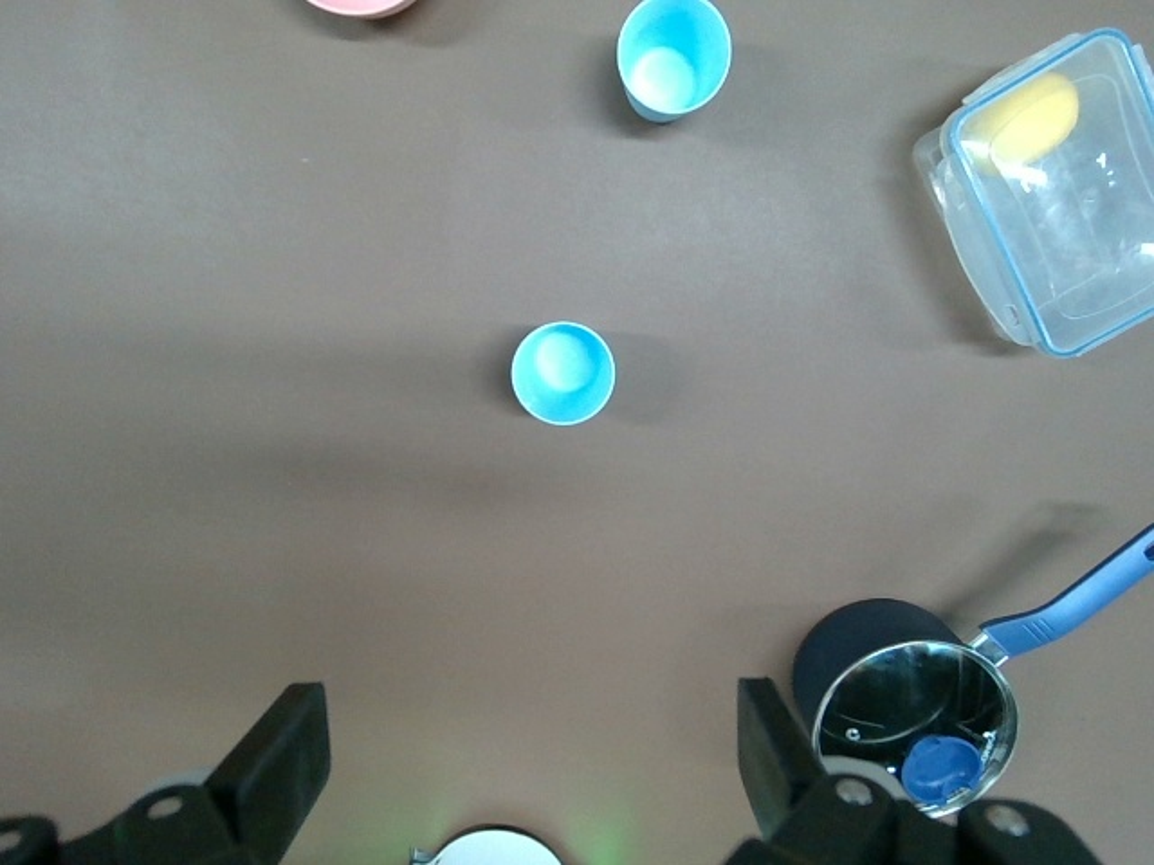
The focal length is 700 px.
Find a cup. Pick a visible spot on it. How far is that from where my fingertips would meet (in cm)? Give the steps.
Where the fingertips would meet: at (535, 689), depth: about 16.4 cm
Cup: at (675, 49), depth: about 53.5 cm
Ahead = object depth - fingertip depth = 53.5 - 16.4 = 37.1 cm
Right of the fingertips: about 8.3 cm
Down from the fingertips: about -35.8 cm
Total distance = sqrt(ahead^2 + right^2 + down^2) = sqrt(37.1^2 + 8.3^2 + (-35.8)^2) = 52.2 cm
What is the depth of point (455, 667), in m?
0.671
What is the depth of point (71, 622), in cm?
66.8
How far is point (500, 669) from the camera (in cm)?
67.1
